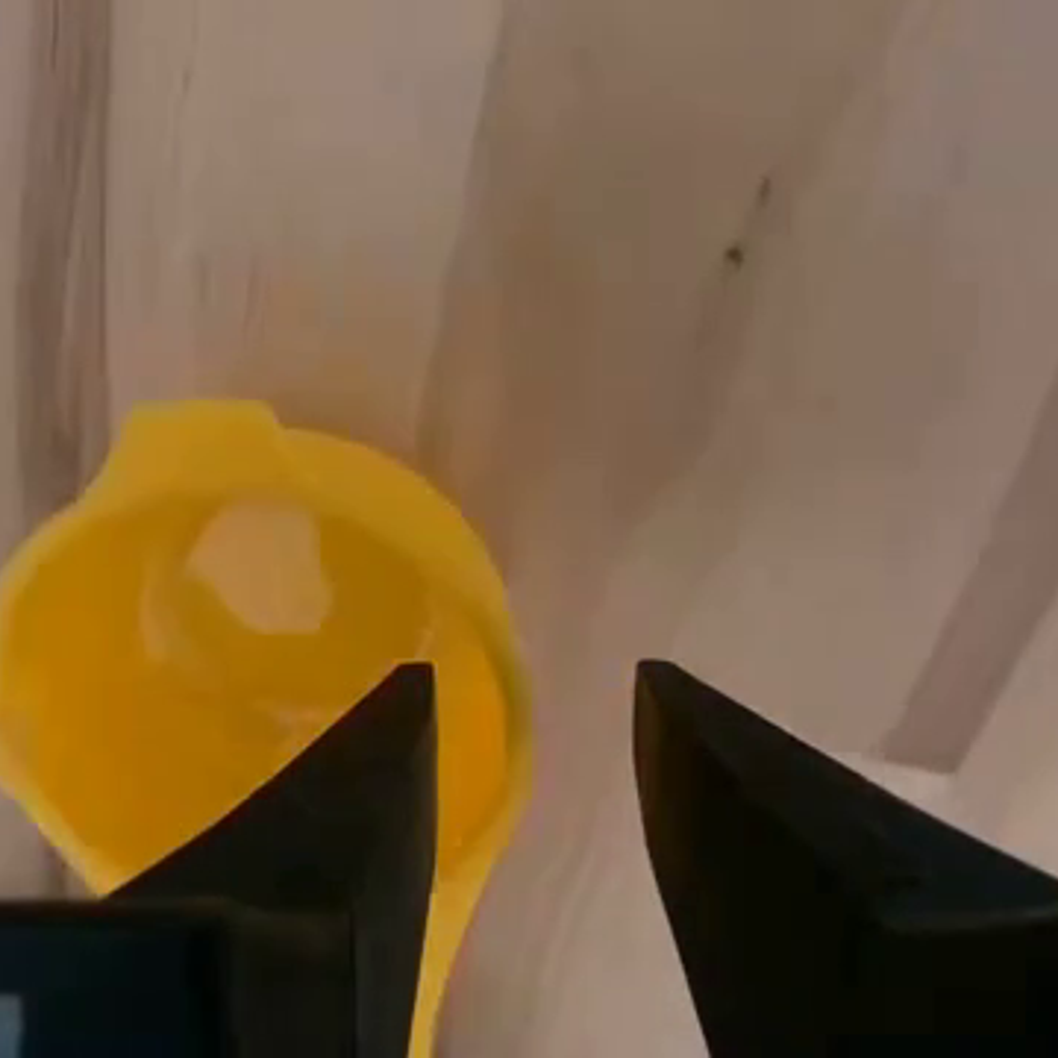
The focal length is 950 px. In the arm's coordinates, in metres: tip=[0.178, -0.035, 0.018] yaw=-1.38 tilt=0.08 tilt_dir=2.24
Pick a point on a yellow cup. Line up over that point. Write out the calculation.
Yellow cup: pixel (263, 568)
Going straight down, the gripper lands at: (542, 585)
Offset right in the image: about -0.039 m
Offset up in the image: about 0.003 m
Image right, in the arm's axes = (cos(yaw), sin(yaw)) = (cos(-1.38), sin(-1.38)) = (0.190, -0.982)
Image up, in the arm's axes = (-sin(yaw), cos(yaw)) = (0.982, 0.190)
Move = offset right * image right + offset up * image up = -0.039 * (0.190, -0.982) + 0.003 * (0.982, 0.190) = (-0.004, 0.039) m
Goal = tip + move = (0.178, -0.035) + (-0.004, 0.039) = (0.174, 0.004) m
Length of the move = sqrt((-0.004)^2 + 0.039^2) = 0.039 m
Lined up already (within 0.02 m)? 0.039 >= 0.02, so no
